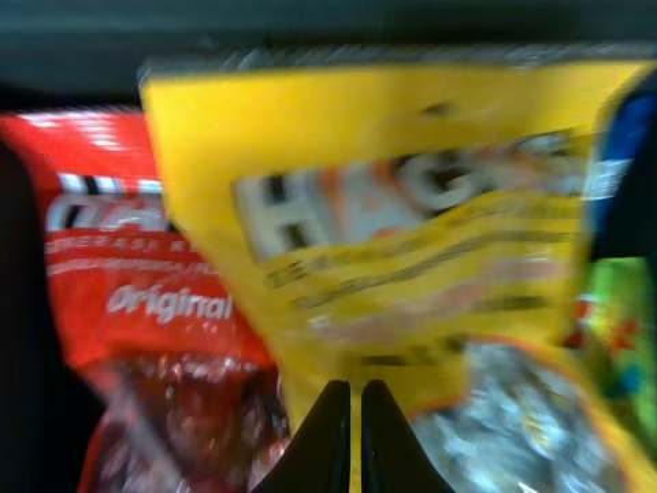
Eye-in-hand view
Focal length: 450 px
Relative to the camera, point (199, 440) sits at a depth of 12.0 cm.
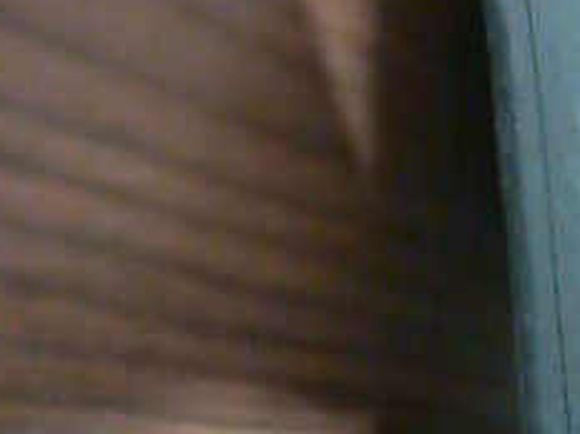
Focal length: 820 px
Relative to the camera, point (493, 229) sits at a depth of 12.3 cm.
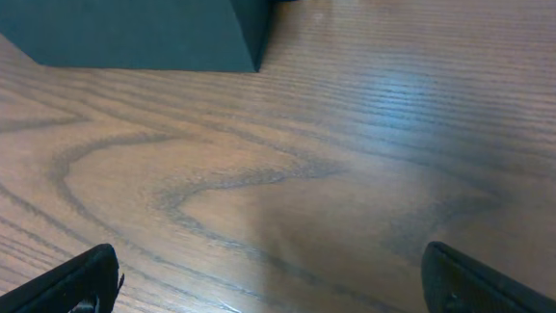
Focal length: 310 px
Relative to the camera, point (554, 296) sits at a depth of 14.7 cm.
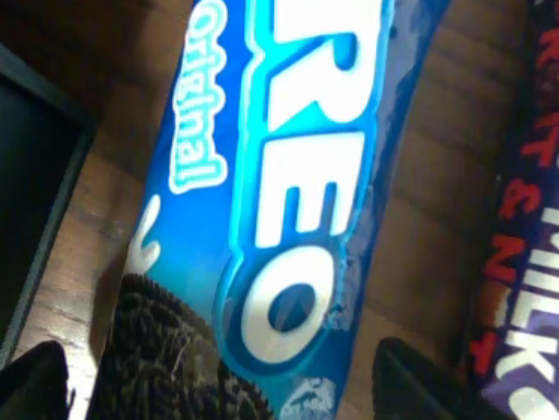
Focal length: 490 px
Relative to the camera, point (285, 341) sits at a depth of 6.9 cm.
